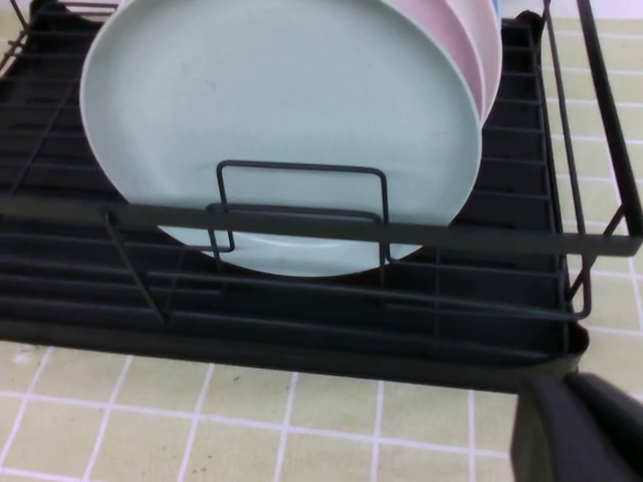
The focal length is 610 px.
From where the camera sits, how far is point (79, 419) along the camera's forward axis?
360 mm

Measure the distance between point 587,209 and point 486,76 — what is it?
16.9cm

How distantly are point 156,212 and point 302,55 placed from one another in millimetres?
97

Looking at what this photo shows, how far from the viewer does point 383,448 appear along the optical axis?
13.56 inches

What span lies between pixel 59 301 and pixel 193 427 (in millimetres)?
121

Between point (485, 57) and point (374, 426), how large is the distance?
208 millimetres

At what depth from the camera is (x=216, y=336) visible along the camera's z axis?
1.211 feet

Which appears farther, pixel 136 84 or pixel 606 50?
pixel 606 50

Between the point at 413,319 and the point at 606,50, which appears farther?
the point at 606,50

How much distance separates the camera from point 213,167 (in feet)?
1.10

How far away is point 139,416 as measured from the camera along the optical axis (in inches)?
14.15

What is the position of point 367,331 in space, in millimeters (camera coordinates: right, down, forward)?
(28, 46, 361)

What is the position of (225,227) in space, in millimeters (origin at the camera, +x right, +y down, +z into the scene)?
(-43, -12, 276)

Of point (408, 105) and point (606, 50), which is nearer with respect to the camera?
point (408, 105)

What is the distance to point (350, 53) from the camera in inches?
10.73

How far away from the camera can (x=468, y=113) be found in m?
0.28

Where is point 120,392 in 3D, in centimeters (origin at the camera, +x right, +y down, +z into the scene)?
(-12.0, 8.3, 36.9)

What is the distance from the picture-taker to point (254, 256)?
1.218ft

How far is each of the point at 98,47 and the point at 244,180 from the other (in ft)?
0.33

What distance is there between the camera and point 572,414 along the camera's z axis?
97 mm

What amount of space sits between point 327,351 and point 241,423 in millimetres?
64
